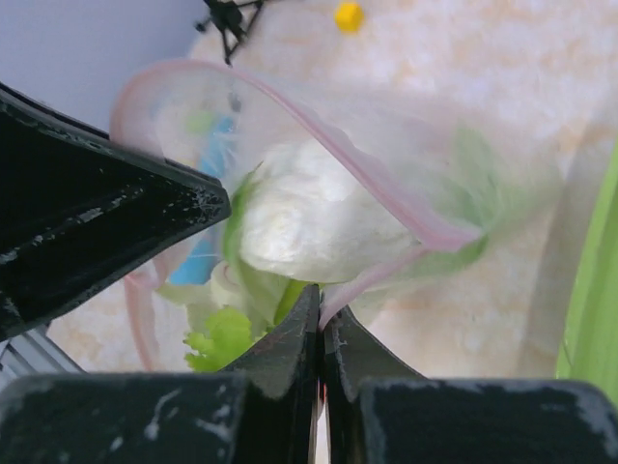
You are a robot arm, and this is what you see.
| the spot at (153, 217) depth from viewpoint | 0.149 m |
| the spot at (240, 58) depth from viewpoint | 0.607 m |
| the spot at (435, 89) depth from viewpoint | 0.445 m |
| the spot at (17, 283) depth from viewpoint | 0.125 m |
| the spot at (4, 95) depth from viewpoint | 0.112 m |
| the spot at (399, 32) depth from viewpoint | 0.490 m |
